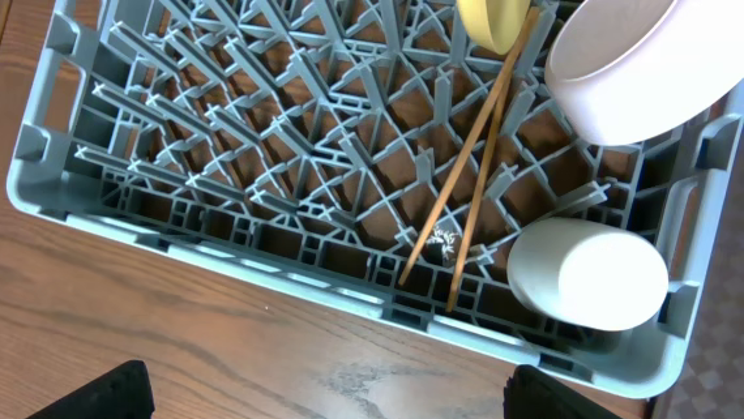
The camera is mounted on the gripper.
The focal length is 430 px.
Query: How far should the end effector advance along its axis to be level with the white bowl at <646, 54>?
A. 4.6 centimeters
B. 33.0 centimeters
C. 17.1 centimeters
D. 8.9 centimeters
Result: C.
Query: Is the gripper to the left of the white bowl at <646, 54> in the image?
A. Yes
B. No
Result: A.
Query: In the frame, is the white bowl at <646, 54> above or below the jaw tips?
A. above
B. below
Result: A.
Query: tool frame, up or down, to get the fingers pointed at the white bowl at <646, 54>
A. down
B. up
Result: B.
